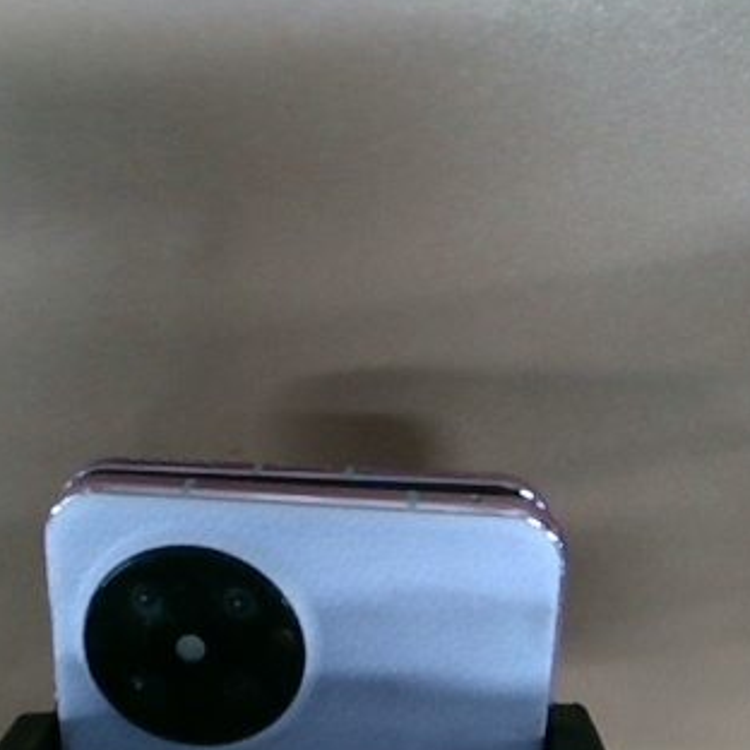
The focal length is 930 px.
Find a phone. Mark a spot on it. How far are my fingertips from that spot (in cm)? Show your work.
Where the fingertips would meet: pixel (303, 736), depth ≈ 16.4 cm
Phone: pixel (306, 657), depth ≈ 13.9 cm
Ahead = object depth − fingertip depth = 13.9 − 16.4 = -2.5 cm
Right of the fingertips ≈ 0.2 cm
Down from the fingertips ≈ -2.1 cm
Distance = √(ahead² + right² + down²) = √((-2.5)² + 0.2² + (-2.1)²) = 3.3 cm
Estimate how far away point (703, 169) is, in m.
0.164
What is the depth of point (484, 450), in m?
0.184
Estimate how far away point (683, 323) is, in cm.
17.5
